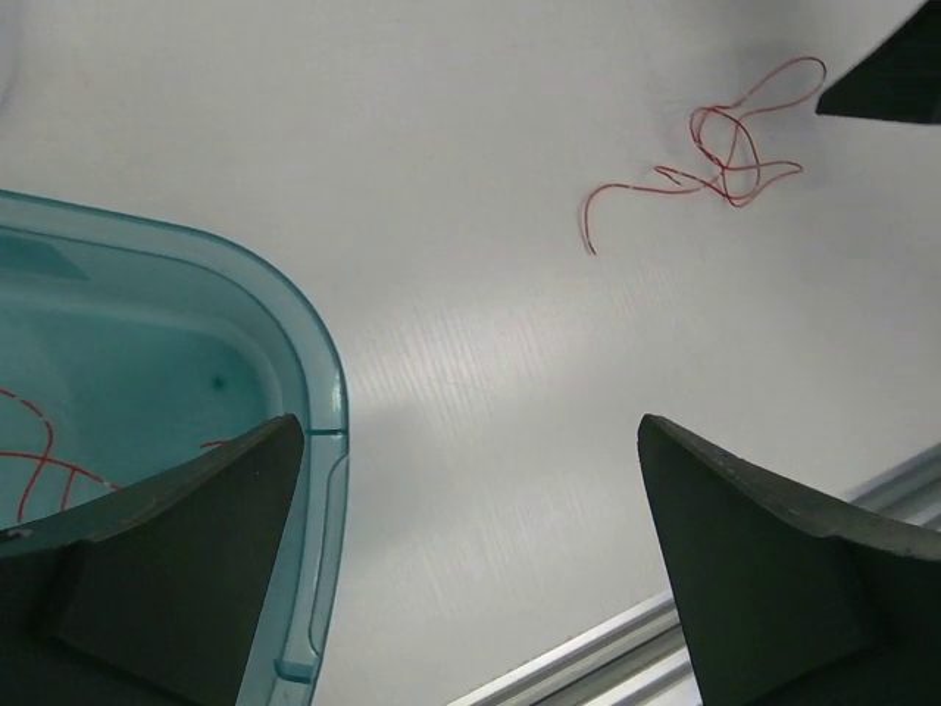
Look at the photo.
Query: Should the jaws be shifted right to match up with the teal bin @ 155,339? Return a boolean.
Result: false
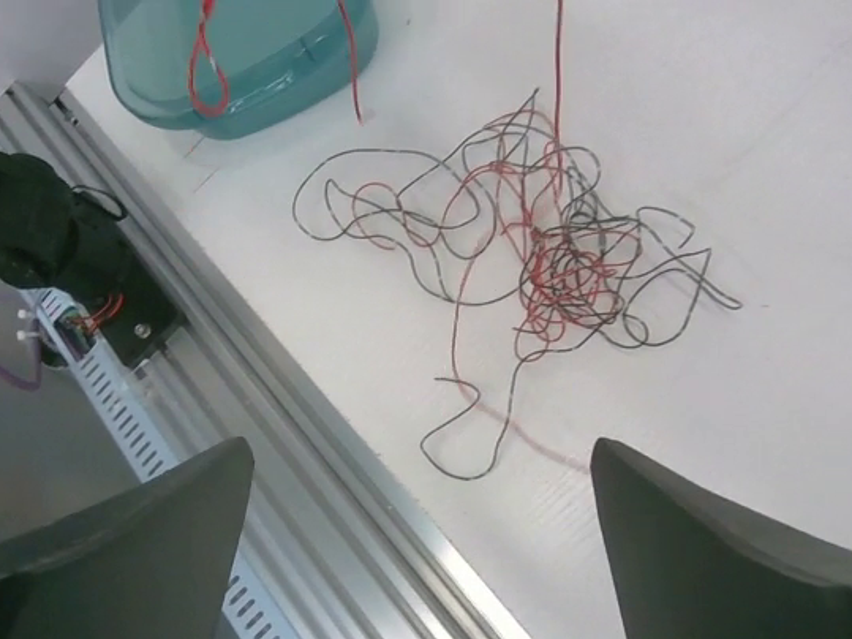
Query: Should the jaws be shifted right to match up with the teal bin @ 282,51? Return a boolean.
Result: false
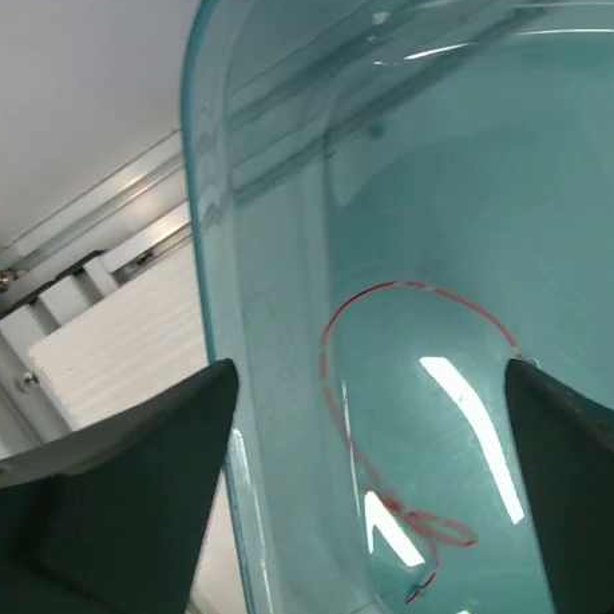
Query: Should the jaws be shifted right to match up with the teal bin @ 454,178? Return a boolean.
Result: true
